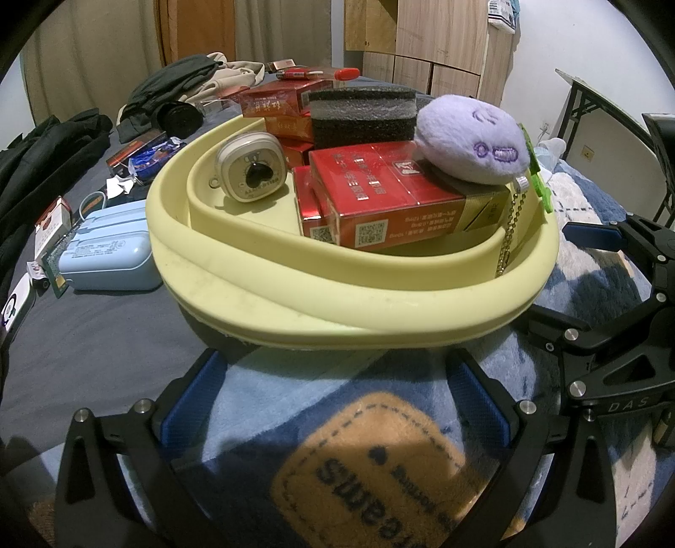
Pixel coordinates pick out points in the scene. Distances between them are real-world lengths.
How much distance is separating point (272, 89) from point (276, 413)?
178 millimetres

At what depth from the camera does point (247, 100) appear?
0.143m

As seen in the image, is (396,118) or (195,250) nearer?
(195,250)

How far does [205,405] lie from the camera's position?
77mm

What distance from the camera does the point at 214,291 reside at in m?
0.067

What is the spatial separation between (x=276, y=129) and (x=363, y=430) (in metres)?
0.175

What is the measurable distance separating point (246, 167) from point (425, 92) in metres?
1.795

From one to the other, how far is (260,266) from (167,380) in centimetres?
7.4

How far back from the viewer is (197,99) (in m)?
0.302

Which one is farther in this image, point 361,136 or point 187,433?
point 361,136

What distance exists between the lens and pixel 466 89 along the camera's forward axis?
113.9 cm

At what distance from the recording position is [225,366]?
0.305 feet

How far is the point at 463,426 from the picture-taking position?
0.078 m

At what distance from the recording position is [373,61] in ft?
4.575

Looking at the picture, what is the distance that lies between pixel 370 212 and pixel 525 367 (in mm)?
98

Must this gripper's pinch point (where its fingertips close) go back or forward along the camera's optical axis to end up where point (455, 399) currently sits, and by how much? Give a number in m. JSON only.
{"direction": "back", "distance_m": 0.046}

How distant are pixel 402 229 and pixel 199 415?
0.326 ft

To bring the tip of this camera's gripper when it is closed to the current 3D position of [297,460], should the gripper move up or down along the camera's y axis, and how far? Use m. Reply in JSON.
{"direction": "down", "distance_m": 0.026}

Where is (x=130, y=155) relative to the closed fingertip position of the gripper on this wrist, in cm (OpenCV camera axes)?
(-20.6, -16.0, 4.9)

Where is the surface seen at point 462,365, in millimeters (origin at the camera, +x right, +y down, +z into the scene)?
(48, 32, 86)

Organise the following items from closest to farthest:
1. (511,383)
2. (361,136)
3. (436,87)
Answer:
(511,383) → (361,136) → (436,87)

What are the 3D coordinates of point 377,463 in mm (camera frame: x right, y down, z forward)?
(14, 63, 72)

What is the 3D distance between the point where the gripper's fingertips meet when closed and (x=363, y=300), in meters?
0.076

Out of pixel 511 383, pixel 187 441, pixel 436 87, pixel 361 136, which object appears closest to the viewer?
pixel 187 441

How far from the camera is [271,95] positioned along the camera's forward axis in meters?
0.134

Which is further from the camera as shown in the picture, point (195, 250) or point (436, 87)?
point (436, 87)

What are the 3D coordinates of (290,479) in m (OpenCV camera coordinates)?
(-0.015, 0.067, 0.067)
